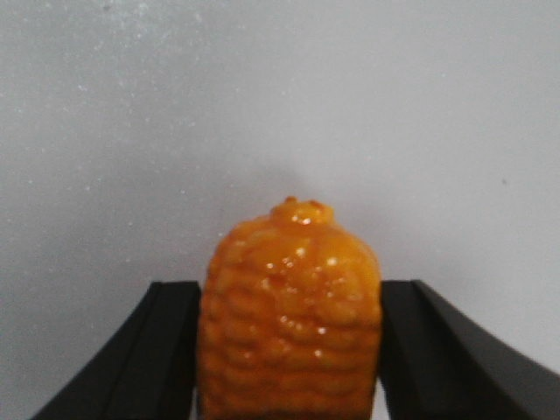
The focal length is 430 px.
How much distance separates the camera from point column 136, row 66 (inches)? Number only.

5.2

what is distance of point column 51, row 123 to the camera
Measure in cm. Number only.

13.0

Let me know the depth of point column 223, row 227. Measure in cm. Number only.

13.2

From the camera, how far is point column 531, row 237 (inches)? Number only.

5.5

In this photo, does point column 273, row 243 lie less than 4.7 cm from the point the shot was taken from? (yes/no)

no

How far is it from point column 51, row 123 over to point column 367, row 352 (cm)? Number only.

10.9

